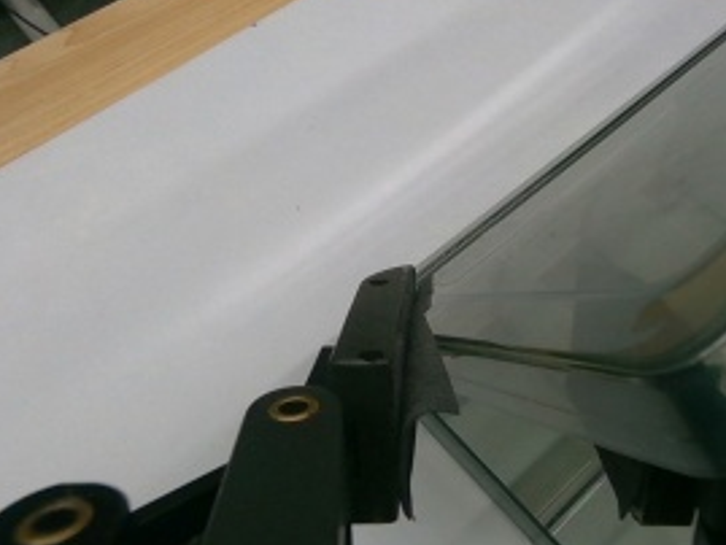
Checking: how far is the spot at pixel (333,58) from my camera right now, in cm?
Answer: Looks like 29 centimeters.
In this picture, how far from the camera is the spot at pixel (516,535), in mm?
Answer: 176 millimeters, roughly.
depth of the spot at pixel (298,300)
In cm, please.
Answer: It's about 23 centimeters away.
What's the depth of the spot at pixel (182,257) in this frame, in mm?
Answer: It's 245 millimeters away.
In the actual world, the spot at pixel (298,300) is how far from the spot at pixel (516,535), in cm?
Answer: Best guess: 11 centimeters.
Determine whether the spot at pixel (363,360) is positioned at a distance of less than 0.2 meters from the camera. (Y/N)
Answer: Y.
